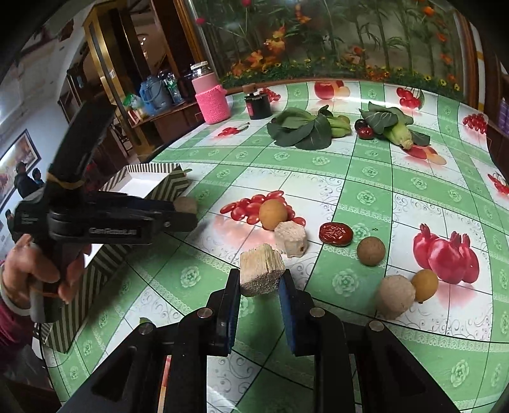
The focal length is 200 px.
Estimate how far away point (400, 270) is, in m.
0.124
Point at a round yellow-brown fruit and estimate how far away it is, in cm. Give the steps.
Location: (273, 215)
Endpoints: (261, 222), (284, 204)
Apparent span = √((284 - 261)² + (222 - 204)²) = 29 px
Actual span ≈ 2.6 cm
Depth = focal length × actual span / apparent span = 200 × 2.6 / 29 = 17.9 cm
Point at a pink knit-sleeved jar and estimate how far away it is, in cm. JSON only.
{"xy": [211, 100], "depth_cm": 43.3}
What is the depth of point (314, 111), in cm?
39.4
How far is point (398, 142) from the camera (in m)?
0.225
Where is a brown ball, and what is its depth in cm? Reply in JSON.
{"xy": [370, 251], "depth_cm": 12.7}
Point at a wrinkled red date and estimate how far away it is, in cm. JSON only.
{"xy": [335, 233], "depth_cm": 14.8}
